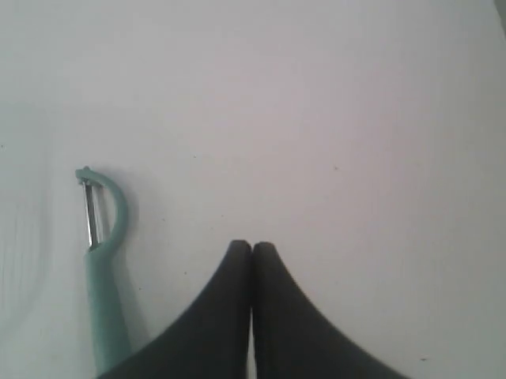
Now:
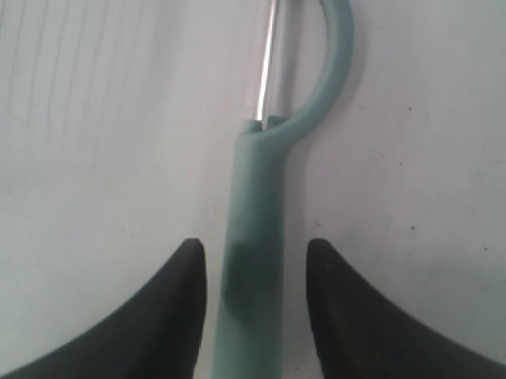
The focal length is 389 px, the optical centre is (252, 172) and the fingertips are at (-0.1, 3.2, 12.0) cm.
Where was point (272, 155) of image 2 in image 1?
[100, 257]
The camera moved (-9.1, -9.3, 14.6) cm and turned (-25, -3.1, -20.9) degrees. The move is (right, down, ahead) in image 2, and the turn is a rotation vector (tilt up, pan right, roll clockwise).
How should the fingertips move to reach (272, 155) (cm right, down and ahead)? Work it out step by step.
Match in image 1: (100, 257)
Lens distortion: small
Corrected for the turn = (100, 257) rotated by (25, 3.1, 20.9) degrees = (130, 31)
Disparity in x = 130 - 272 = -142 px
Pixels from centre = 130 - 252 = -122 px
Depth = (focal length * move right - pixels from centre * move ahead) / disparity = (389 * (-9.1) - (-122) * 14.6) / (-142) = (-3539.9 - (-1781.2)) / (-142) = -1758.7 / (-142) = 12.4 cm
Right of the camera = (x - centre x) * depth / focal length = (272 - 252) * 12.4 / 389 = 0.6 cm
Down from the camera = (y - centre y) * depth / focal length = (155 - 172) * 12.4 / 389 = -0.5 cm
From the fingertips = (right, down, depth) - fingertips = (0.6, -0.5, 12.4) - (-0.1, 3.2, 12.0) = (0.7, -3.7, 0.4) cm
Between the fingers? no
